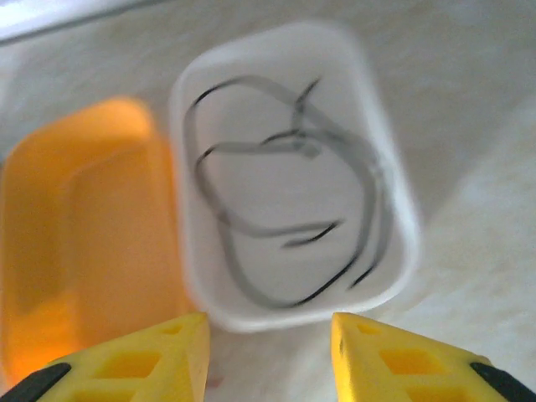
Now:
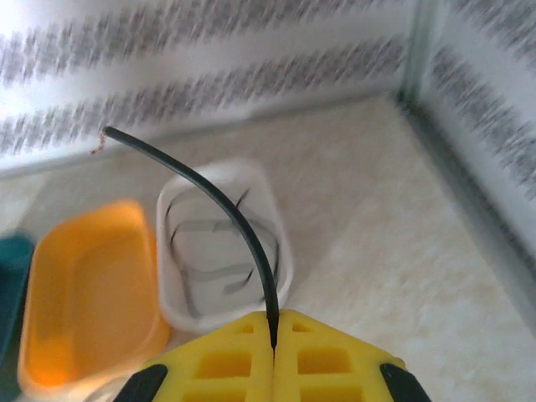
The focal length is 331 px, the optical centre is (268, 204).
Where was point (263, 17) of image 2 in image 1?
out of view
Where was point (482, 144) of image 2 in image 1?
out of view
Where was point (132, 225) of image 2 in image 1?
[137, 136]
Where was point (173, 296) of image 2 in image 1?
[207, 262]
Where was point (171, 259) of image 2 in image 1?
[199, 197]
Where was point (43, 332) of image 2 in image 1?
[24, 300]
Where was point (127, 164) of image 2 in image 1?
[128, 34]
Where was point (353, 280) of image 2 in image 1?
[503, 245]
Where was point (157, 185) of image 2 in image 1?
[174, 68]
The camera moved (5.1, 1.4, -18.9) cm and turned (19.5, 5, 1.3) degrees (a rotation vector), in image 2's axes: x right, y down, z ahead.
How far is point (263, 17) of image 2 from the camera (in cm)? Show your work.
In image 1: out of view, so can't triangulate
Depth by eye ≈ 54.2 cm
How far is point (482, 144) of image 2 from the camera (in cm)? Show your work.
In image 1: out of view, so can't triangulate
Depth by eye ≈ 50.1 cm
